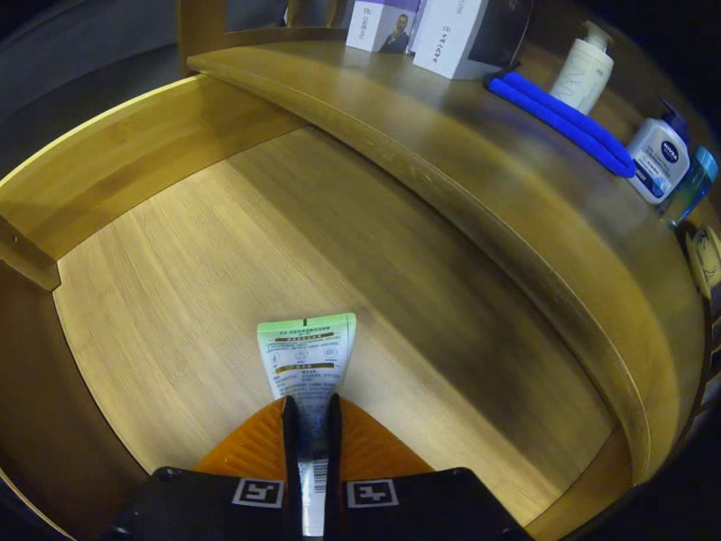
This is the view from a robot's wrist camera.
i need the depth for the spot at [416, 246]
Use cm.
Looks like 20.2 cm.
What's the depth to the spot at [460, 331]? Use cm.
Somewhere near 17.4 cm.
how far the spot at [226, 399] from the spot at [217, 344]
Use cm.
About 3.6 cm.
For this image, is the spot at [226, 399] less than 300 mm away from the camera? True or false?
True.
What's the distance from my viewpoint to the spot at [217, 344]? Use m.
Approximately 0.143 m.
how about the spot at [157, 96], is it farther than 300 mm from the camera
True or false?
False.
